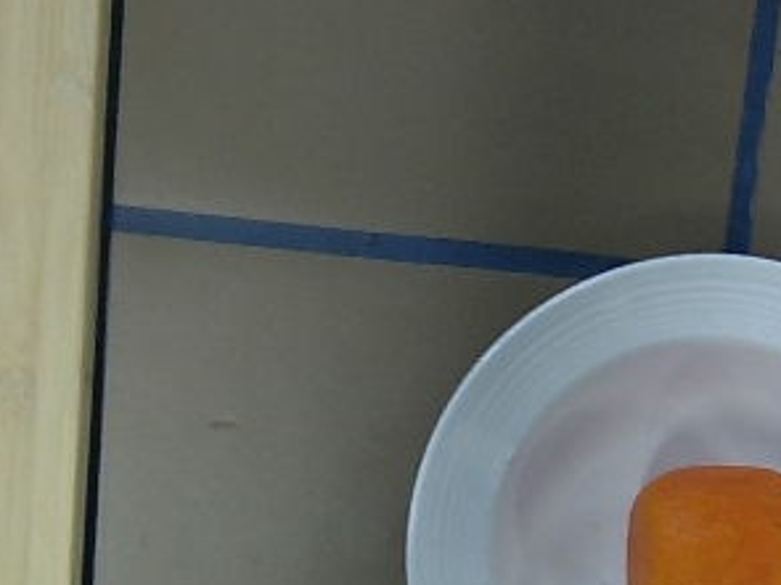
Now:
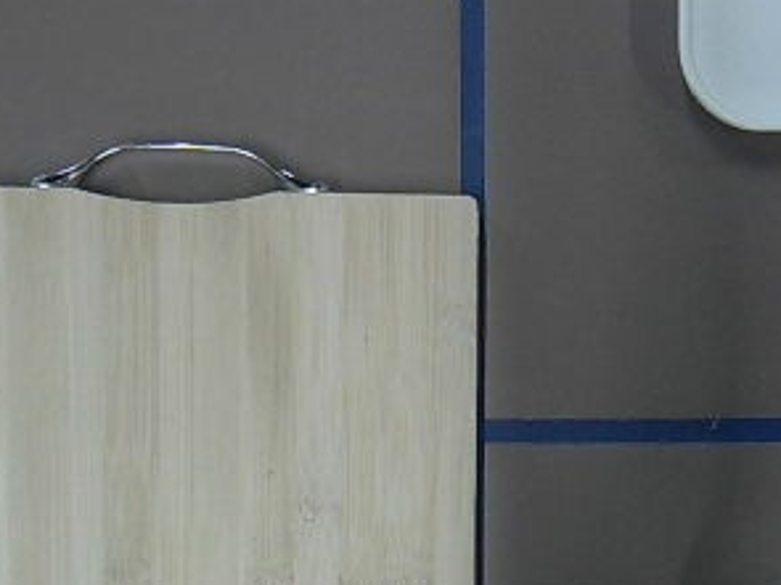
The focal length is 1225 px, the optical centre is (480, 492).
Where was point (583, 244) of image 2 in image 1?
[236, 12]
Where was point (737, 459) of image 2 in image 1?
[394, 277]
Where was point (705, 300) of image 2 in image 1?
[370, 92]
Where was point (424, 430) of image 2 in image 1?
[38, 204]
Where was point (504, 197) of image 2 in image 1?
out of view
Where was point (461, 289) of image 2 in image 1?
[88, 46]
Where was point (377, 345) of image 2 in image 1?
out of view
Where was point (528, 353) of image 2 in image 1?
[166, 131]
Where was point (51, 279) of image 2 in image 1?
out of view
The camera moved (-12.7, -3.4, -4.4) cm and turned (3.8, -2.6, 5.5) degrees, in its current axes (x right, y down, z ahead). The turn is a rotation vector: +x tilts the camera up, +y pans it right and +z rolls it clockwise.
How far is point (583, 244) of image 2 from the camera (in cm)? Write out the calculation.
In image 1: (236, 12)
Lens distortion: small
Without the rotation = (236, 12) rotated by (-3.8, 2.6, -5.5) degrees = (259, 129)
Disparity in x = 259 - 583 = -324 px
Pixels from centre = 259 - 480 = -221 px
Depth = (focal length * move right - pixels from centre * move ahead) / disparity = (1225 * (-12.7) - (-221) * (-4.4)) / (-324) = (-15557.5 - 972.4) / (-324) = -16529.9 / (-324) = 51.0 cm
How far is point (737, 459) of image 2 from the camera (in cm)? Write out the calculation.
In image 1: (394, 277)
Lens distortion: small
Without the rotation = (394, 277) rotated by (-3.8, 2.6, -5.5) degrees = (434, 367)
Disparity in x = 434 - 737 = -303 px
Pixels from centre = 434 - 480 = -46 px
Depth = (focal length * move right - pixels from centre * move ahead) / disparity = (1225 * (-12.7) - (-46) * (-4.4)) / (-303) = (-15557.5 - 202.4) / (-303) = -15759.9 / (-303) = 52.0 cm
